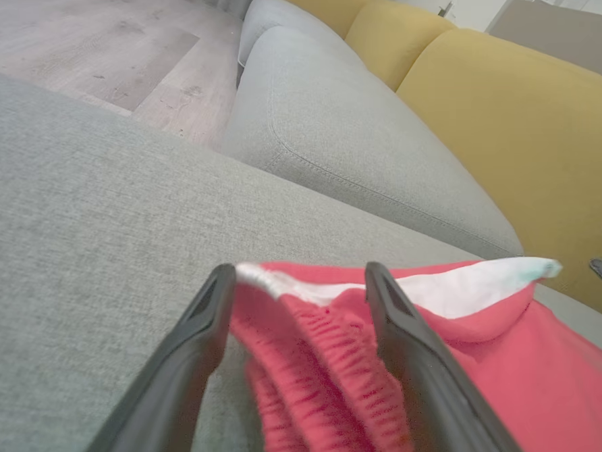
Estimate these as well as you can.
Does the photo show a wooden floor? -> yes
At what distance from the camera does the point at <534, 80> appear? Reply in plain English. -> Roughly 0.823m from the viewpoint.
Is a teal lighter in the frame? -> no
